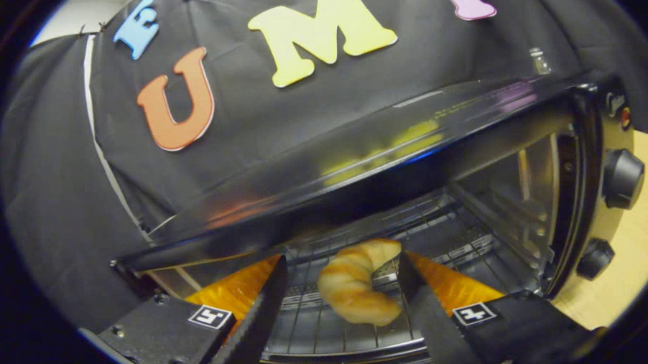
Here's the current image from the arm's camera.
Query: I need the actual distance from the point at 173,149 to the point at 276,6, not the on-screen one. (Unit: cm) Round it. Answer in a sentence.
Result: The segment joining the point at 173,149 and the point at 276,6 has a length of 57 cm.
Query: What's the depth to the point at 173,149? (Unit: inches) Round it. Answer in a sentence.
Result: The point at 173,149 has a depth from the camera of 23 in.
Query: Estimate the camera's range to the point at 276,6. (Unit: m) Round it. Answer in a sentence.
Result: In this image, the depth of the point at 276,6 is roughly 0.48 m.
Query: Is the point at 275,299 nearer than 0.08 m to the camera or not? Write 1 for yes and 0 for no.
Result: 0
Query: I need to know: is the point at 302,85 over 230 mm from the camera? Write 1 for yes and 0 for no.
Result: 1
